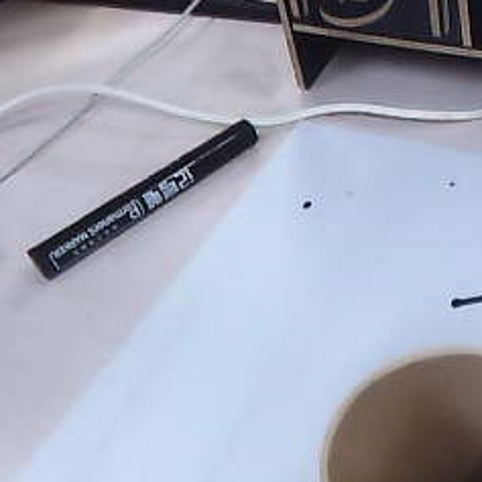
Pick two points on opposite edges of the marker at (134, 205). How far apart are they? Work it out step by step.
Actual span ~ 13.8 cm
Edges: (37, 266), (255, 131)
Span in pixels = sqrt((255 - 37)**2 + (266 - 131)**2) = 256 px
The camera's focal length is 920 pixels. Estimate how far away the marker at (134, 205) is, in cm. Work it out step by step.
Distance from the camera = focal length * actual span / span in pixels = 920 * 13.8 / 256 = 49.6 cm
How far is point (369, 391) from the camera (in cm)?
27.9
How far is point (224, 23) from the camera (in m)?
0.614
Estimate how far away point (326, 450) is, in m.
0.264
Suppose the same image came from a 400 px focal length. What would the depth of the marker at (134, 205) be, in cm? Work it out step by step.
Distance from the camera = focal length * actual span / span in pixels = 400 * 13.8 / 256 = 21.6 cm
